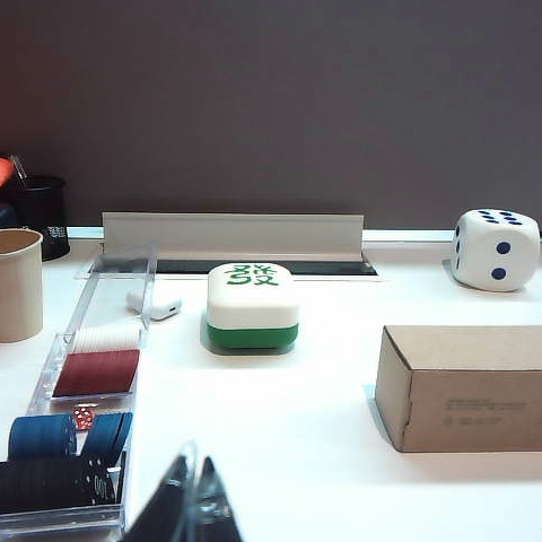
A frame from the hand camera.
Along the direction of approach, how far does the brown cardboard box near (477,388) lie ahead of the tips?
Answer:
About 20.1 centimetres.
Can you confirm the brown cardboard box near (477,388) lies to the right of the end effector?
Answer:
yes
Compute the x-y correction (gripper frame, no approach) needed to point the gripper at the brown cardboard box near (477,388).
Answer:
16.5 centimetres right; 15.6 centimetres down.
